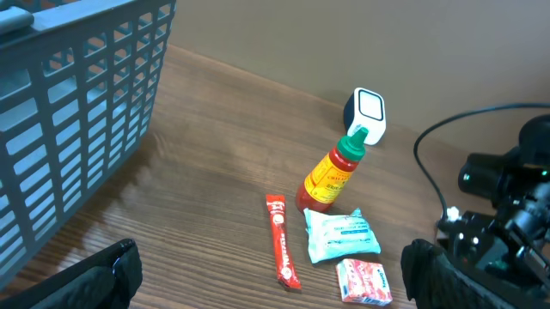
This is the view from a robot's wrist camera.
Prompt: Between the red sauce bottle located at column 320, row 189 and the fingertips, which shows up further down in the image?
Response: the fingertips

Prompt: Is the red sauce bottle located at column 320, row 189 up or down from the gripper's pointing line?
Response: down

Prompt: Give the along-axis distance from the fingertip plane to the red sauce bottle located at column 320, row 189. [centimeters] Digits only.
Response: 30

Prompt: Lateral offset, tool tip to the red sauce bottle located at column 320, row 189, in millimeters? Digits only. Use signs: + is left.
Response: -71

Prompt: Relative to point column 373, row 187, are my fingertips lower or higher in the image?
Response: lower

